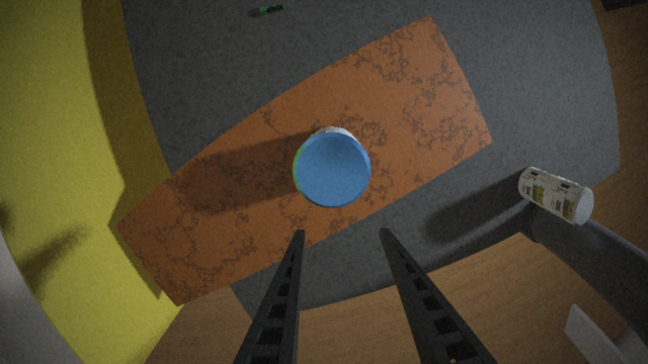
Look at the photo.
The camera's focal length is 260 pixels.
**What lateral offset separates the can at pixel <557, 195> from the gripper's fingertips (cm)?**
Right 30.5 cm.

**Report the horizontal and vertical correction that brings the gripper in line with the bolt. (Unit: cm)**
Left 7.6 cm and up 18.1 cm.

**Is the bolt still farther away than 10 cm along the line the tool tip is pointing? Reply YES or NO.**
YES.

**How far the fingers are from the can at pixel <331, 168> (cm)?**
13.0 cm.

